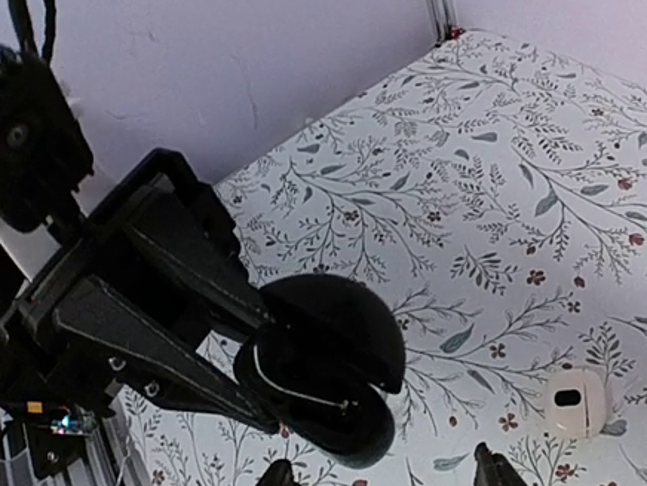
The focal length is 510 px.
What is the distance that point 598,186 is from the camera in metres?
0.455

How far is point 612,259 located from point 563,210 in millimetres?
75

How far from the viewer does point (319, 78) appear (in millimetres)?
747

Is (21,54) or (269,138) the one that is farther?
(269,138)

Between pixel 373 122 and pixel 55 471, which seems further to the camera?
pixel 373 122

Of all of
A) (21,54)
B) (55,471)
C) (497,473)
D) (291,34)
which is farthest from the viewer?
(291,34)

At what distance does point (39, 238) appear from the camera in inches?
6.62

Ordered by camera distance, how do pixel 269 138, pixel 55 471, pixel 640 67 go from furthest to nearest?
pixel 269 138, pixel 640 67, pixel 55 471

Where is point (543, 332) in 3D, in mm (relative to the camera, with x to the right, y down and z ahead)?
(178, 74, 380)

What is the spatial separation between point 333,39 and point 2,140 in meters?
0.674

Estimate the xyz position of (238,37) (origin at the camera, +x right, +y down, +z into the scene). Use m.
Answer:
(-0.121, -0.276, 0.646)

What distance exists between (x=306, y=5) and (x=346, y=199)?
1.026ft

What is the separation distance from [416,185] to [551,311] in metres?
0.213

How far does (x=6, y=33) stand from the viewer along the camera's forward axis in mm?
487

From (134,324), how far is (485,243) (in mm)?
376

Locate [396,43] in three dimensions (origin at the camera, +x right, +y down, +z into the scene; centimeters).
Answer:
(11.7, -32.8, 78.5)

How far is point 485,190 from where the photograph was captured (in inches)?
19.82

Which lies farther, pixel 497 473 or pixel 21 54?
pixel 21 54

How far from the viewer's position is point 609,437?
30.4cm

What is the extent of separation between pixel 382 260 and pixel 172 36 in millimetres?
394

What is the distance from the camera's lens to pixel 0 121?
0.113 m

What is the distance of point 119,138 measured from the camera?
629mm

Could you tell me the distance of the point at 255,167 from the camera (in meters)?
0.662
